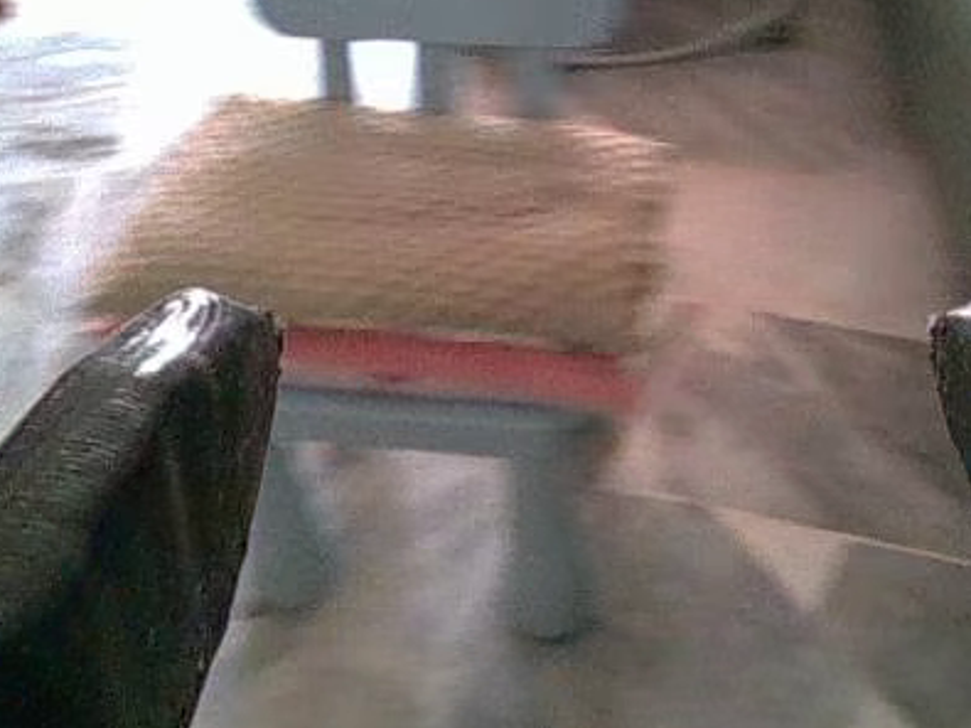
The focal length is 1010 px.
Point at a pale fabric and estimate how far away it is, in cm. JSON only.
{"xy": [323, 212], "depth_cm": 81.1}
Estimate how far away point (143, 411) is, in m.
0.073
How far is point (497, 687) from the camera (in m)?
0.930
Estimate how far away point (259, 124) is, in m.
0.913
